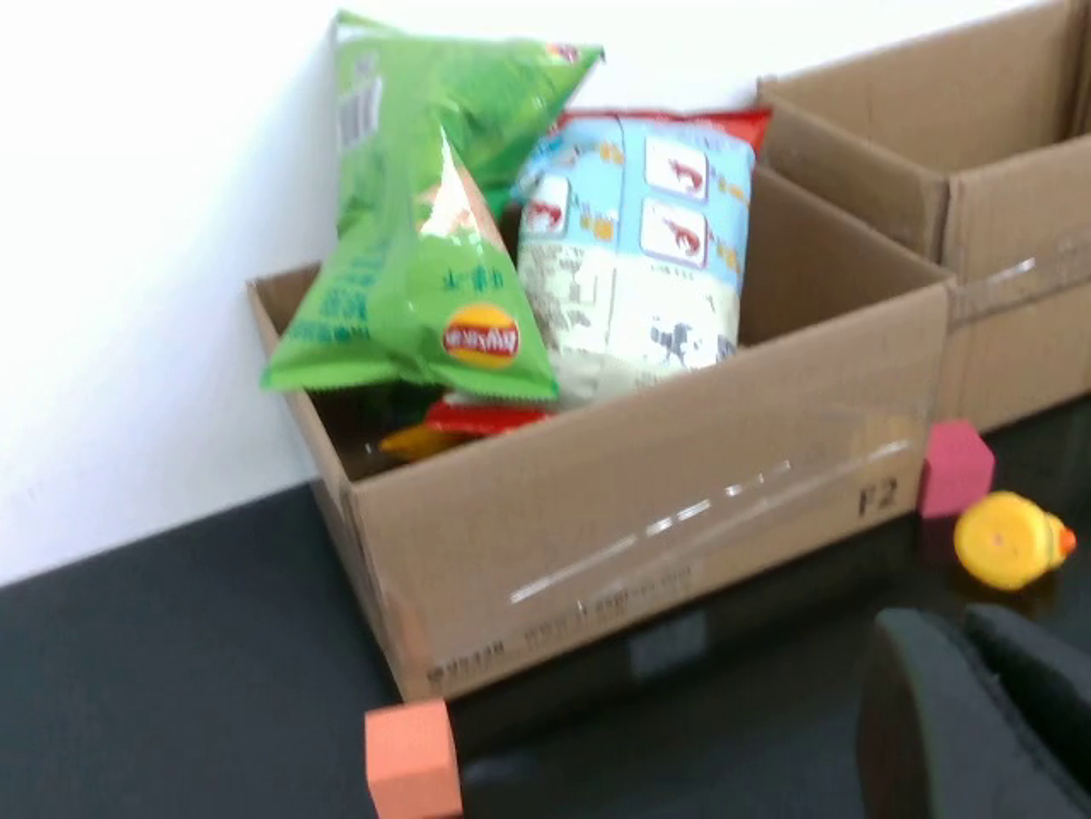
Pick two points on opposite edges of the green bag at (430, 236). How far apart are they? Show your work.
True size: about 15.5 cm
Endpoints: (410, 381), (459, 40)
Apparent size = sqrt((459 - 410)^2 + (381 - 40)^2) = 345 px
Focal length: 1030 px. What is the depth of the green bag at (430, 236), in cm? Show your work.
Depth = focal length * true size / apparent size = 1030 * 15.5 / 345 = 46.3 cm
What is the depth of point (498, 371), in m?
0.460
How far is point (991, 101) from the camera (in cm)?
72.1
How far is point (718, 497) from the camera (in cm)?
51.0
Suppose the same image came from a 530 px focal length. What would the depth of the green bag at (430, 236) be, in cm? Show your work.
Depth = focal length * true size / apparent size = 530 * 15.5 / 345 = 23.8 cm
